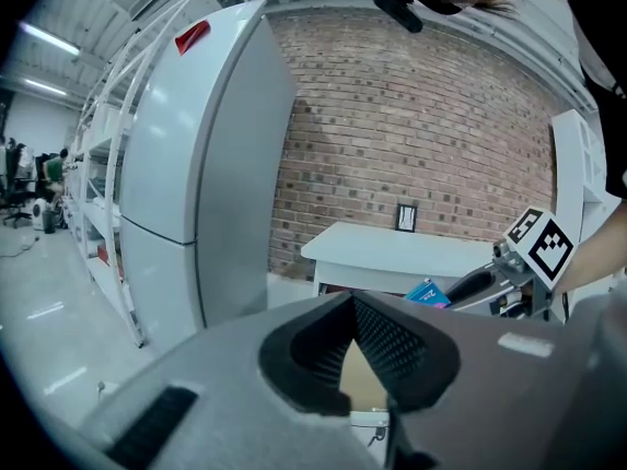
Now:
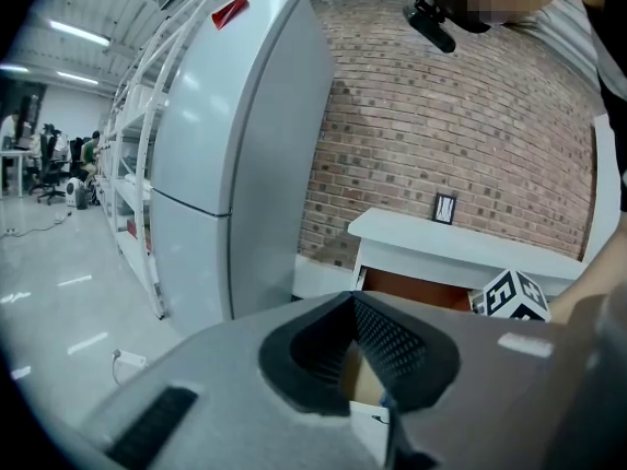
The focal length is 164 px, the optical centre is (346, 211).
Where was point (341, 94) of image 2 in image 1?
[303, 113]
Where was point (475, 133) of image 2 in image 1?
[432, 144]
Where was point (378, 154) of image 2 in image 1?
[340, 170]
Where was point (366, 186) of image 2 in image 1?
[330, 201]
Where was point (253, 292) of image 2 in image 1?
[226, 314]
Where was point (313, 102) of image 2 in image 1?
[275, 123]
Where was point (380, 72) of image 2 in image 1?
[340, 90]
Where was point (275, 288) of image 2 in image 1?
[249, 308]
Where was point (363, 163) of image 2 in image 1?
[326, 179]
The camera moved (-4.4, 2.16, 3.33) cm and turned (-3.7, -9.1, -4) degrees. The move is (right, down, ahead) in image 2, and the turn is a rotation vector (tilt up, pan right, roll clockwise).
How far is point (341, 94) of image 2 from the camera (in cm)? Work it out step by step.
In image 1: (303, 113)
Lens distortion: too large to triangulate
Depth by eye: about 84.1 cm
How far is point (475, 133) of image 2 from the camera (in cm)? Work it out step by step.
In image 1: (432, 144)
Lens distortion: too large to triangulate
Depth by eye: about 72.2 cm
